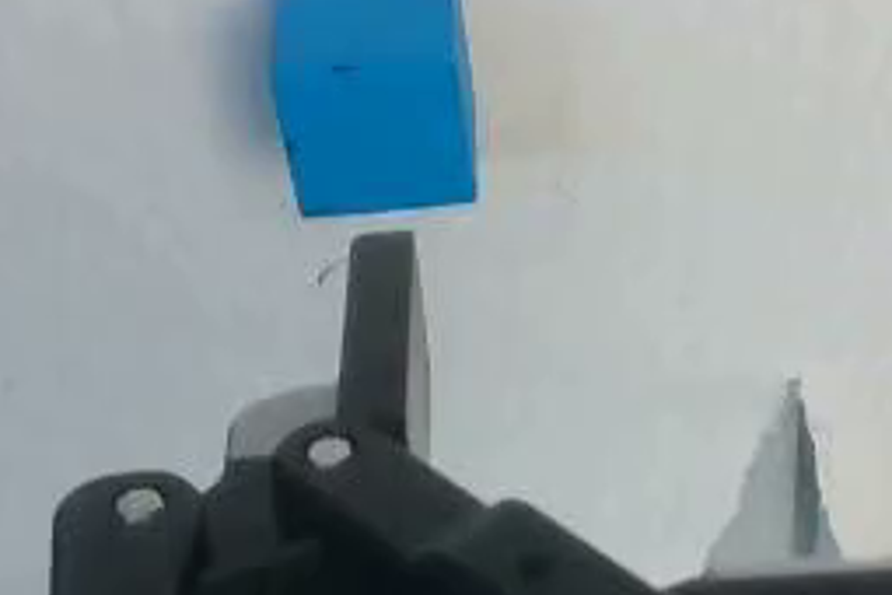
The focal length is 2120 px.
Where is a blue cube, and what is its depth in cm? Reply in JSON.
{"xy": [369, 40], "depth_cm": 56.3}
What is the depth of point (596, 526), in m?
0.747
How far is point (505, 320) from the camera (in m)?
0.684
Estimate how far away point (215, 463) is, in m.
0.730
